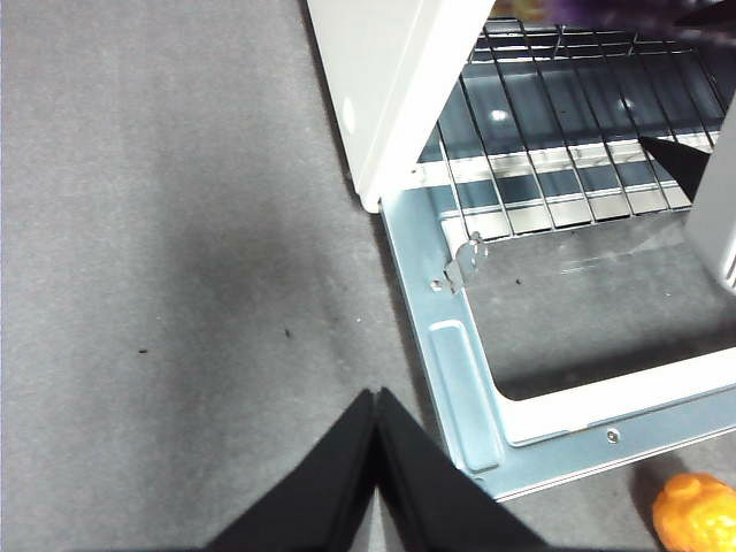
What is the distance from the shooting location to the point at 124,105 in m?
0.32

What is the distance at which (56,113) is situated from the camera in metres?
0.31

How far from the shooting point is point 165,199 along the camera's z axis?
30.6 cm

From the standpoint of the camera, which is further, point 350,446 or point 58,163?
point 58,163

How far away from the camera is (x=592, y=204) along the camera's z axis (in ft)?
1.12

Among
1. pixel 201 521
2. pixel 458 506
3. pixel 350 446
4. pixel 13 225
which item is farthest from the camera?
pixel 13 225

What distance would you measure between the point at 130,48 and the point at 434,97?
0.761ft

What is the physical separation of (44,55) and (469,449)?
0.34m

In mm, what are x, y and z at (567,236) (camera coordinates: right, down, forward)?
(130, -28, 357)

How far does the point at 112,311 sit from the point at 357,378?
0.14 meters

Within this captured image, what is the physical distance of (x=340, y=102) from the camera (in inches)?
11.93

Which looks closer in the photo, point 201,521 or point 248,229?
point 201,521

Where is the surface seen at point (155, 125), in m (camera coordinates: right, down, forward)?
(-0.136, -0.093, 0.322)

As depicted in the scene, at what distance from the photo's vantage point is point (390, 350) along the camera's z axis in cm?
30.2

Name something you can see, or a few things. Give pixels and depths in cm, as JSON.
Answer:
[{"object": "grey table", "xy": [174, 229], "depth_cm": 30.1}]

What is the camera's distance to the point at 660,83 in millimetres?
393

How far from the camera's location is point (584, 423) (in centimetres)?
26.4

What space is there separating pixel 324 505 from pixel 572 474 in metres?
0.21
